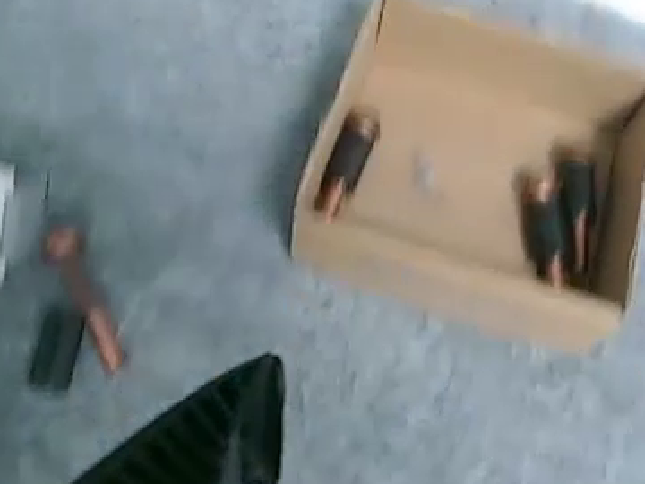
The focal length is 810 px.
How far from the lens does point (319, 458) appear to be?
359 mm

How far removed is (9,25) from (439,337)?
0.289 meters

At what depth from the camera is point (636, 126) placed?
1.405ft

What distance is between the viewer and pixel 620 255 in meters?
0.381

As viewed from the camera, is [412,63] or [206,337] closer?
[206,337]

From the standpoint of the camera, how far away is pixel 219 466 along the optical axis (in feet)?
0.333

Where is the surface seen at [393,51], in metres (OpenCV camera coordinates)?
(0.041, -0.109, 0.459)

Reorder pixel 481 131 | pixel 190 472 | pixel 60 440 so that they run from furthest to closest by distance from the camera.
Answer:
pixel 481 131 > pixel 60 440 > pixel 190 472

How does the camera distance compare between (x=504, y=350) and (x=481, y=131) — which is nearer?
(x=504, y=350)

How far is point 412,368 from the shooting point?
38.2 cm

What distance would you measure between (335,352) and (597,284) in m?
0.134

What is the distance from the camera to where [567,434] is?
0.374 m

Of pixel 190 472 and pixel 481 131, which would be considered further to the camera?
pixel 481 131

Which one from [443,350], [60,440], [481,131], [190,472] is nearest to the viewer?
[190,472]

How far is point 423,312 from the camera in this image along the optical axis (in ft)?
1.297

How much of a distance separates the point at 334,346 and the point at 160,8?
0.226 m

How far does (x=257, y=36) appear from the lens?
46.5 cm

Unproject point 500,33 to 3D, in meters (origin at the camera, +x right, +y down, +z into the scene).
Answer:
(0.093, -0.109, 0.419)

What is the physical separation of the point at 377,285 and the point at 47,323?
0.152 meters

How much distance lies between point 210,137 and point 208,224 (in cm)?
5.3

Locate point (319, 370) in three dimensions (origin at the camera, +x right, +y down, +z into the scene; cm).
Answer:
(-0.1, 6.0, 37.7)

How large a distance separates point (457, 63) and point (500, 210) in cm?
8.9

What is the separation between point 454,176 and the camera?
0.433 metres
